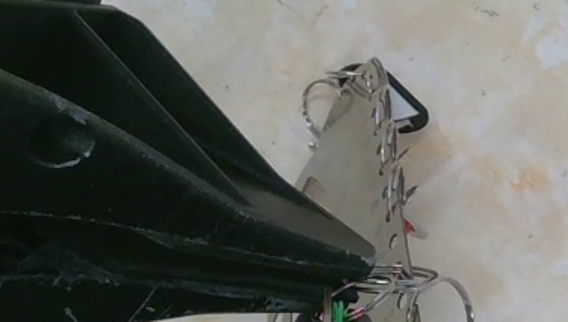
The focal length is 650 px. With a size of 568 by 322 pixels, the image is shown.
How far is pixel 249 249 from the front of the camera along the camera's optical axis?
0.401 ft

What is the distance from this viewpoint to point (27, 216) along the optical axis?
102 millimetres

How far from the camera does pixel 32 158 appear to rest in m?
0.091

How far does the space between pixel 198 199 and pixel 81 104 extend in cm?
3.4

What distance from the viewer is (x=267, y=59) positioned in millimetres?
272

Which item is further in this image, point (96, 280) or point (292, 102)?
point (292, 102)

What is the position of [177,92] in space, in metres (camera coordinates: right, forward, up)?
(-0.023, 0.150, 0.015)

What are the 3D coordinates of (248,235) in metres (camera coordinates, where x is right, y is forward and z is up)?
(-0.006, 0.121, -0.014)

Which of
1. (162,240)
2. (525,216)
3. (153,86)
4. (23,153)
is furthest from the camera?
(525,216)

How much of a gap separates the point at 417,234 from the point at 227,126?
13.5 centimetres

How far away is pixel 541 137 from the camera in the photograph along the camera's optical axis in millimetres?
265

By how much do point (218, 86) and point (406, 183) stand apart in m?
0.086

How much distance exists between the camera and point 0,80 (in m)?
0.083

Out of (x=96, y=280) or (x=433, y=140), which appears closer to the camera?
(x=96, y=280)

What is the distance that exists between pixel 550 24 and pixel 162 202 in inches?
8.61

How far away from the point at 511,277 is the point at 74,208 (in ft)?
0.678

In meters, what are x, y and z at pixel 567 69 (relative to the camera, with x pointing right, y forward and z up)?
(0.120, 0.267, 0.039)

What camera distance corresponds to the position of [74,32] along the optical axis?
0.128 m

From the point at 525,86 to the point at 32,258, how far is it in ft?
0.724

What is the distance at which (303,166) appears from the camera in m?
0.266

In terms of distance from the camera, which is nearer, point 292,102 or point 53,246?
point 53,246

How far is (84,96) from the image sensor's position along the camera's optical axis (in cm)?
12.9

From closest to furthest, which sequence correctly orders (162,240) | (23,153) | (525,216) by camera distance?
(23,153) → (162,240) → (525,216)
